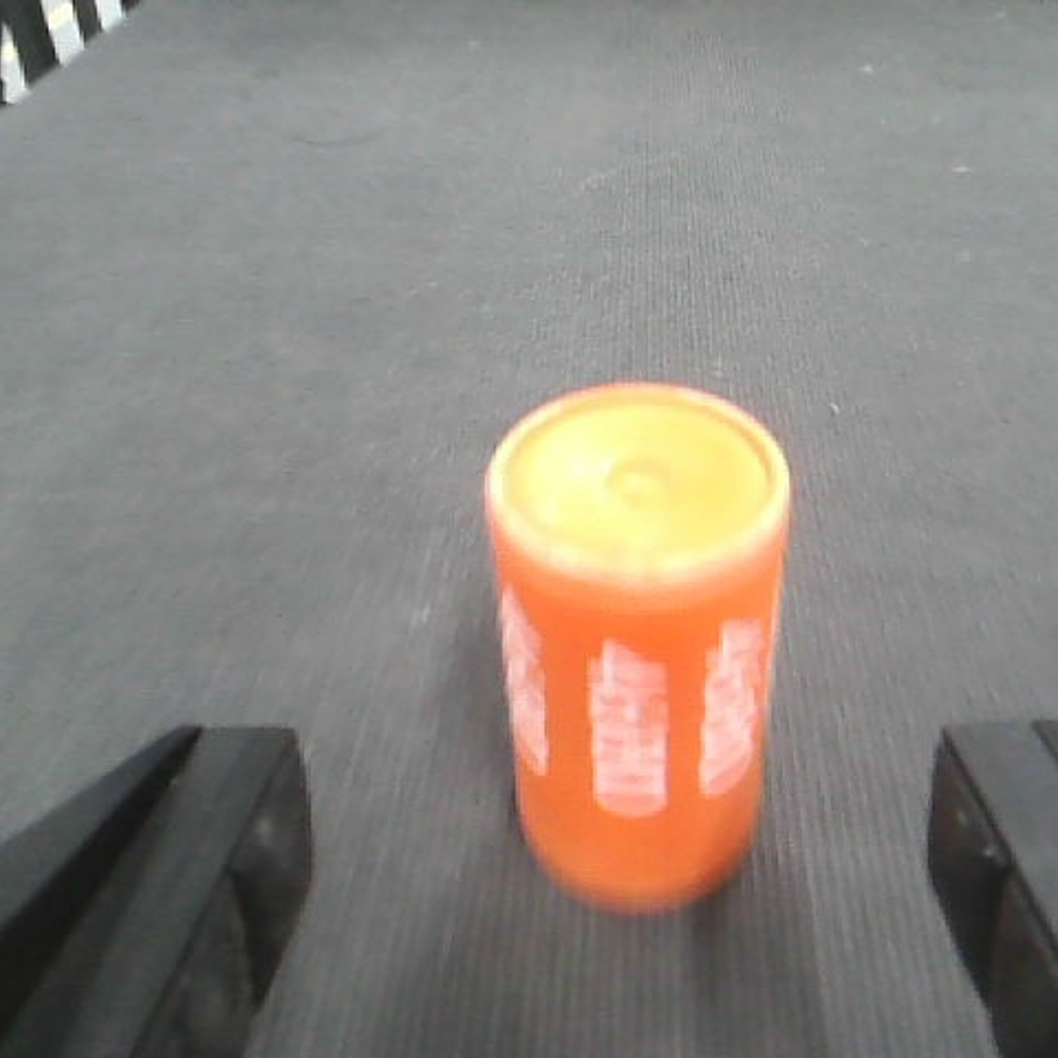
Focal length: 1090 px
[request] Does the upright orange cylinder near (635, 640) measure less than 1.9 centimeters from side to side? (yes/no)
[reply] no
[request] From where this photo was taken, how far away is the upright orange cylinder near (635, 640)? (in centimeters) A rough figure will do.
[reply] 15
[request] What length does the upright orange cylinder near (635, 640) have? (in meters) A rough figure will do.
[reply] 0.09
